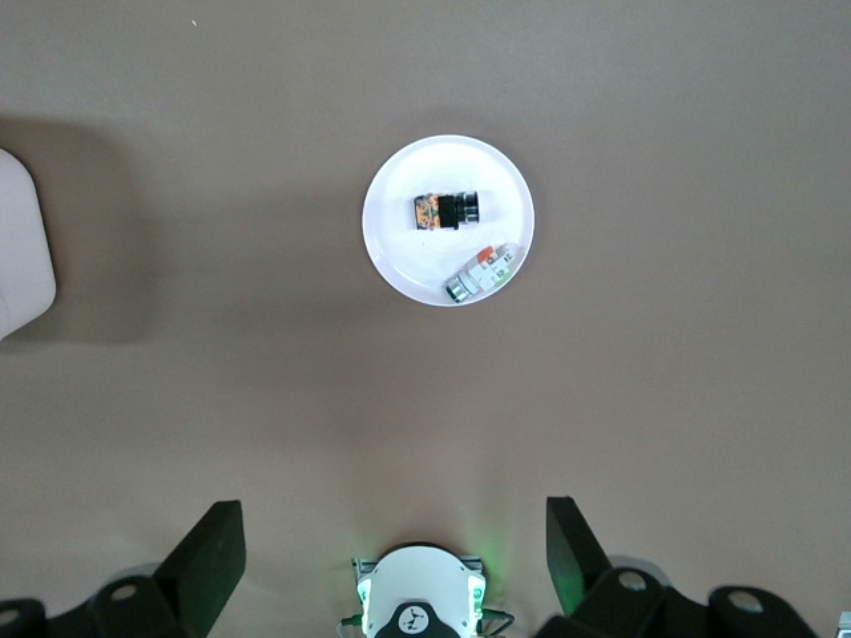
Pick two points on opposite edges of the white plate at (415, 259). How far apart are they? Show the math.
Real size ≈ 18.4 cm
Edges: (448, 136), (448, 306)
Size in the image = 306 − 136 = 170 px
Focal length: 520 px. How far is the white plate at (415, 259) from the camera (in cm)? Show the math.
Distance from the camera = focal length × real size ÷ size in the image = 520 × 18.4 ÷ 170 = 56.3 cm
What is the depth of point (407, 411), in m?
0.659
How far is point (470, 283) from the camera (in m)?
0.568
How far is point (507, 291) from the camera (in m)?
0.599
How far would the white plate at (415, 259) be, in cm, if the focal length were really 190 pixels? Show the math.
Distance from the camera = focal length × real size ÷ size in the image = 190 × 18.4 ÷ 170 = 20.6 cm
